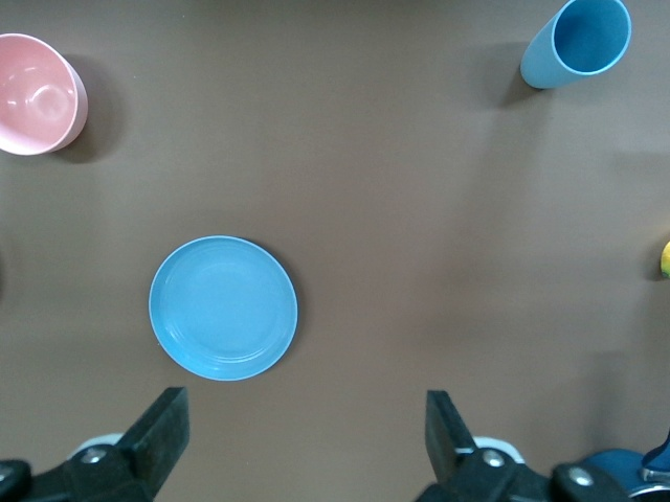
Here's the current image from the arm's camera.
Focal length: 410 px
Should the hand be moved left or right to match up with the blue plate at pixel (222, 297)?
Left

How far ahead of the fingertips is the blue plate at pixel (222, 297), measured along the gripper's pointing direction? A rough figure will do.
39 cm

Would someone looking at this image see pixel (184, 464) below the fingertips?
Yes

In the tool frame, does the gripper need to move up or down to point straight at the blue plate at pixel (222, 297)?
Down

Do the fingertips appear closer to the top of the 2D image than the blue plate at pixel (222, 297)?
No

